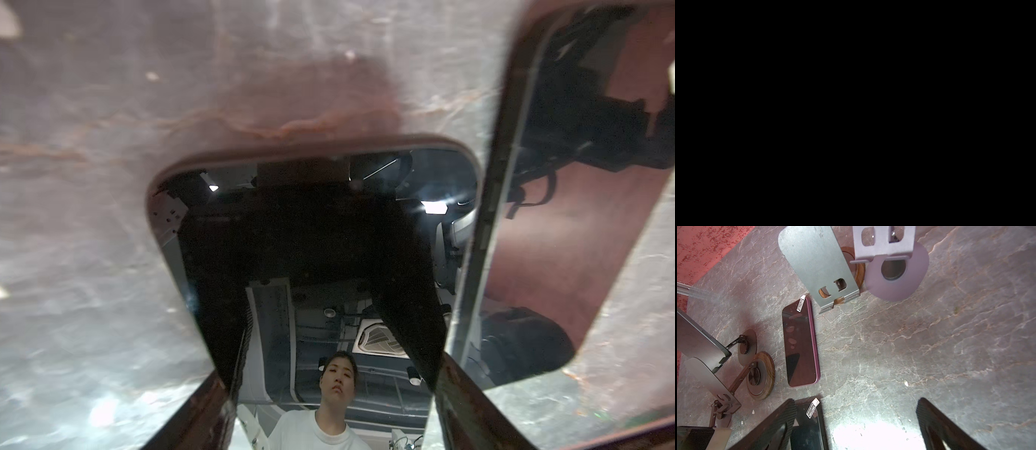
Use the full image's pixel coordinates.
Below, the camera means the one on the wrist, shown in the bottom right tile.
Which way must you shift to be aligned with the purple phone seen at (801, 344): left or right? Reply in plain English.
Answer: The side of the gripper that the purple phone seen at (801, 344) is on is the left.
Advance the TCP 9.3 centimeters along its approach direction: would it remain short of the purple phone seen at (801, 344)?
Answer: yes
